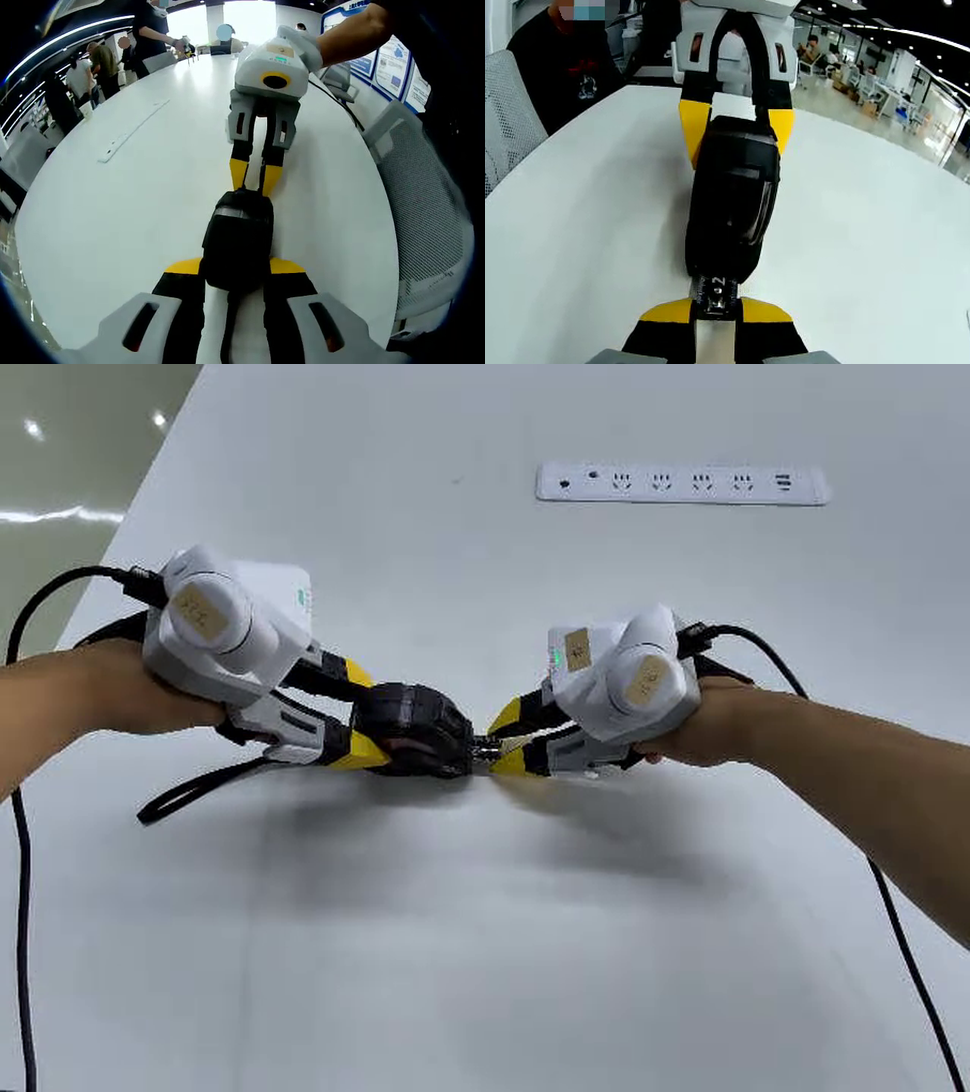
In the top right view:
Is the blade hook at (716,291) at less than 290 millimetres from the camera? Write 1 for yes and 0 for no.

1

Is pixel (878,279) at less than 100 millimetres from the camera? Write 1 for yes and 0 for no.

0

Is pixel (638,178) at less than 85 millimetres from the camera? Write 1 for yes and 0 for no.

0

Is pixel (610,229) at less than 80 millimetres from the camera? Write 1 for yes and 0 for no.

0

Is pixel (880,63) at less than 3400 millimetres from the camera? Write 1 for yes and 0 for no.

0

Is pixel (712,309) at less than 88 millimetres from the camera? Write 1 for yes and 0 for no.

0

